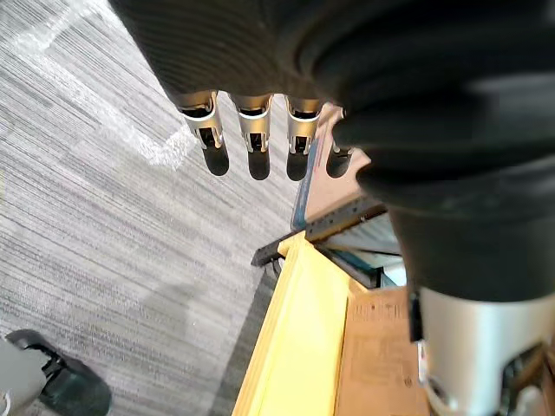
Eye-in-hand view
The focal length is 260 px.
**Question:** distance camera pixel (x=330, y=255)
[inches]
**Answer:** It's about 24.2 inches away.

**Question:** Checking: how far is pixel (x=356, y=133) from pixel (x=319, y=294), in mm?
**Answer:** They're about 492 millimetres apart.

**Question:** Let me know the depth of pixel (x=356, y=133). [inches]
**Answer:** Somewhere near 2.4 inches.

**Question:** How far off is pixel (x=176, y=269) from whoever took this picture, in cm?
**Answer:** Roughly 57.9 centimetres.

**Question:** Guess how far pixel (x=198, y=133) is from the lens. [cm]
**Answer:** Close to 13.5 centimetres.

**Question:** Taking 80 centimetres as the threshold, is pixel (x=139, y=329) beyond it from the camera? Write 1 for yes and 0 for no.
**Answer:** 0

